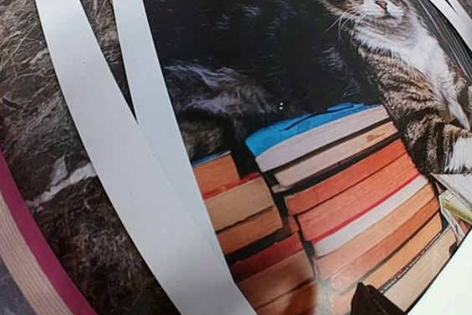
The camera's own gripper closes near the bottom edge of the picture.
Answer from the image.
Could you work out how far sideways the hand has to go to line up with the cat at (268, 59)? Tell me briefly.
Just about 0.8 cm to the right.
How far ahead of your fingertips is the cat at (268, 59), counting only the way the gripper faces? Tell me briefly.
8.5 cm from the fingertips.
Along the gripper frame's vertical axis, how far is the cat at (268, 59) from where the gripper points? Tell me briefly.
Shift 7.3 cm up to line up.
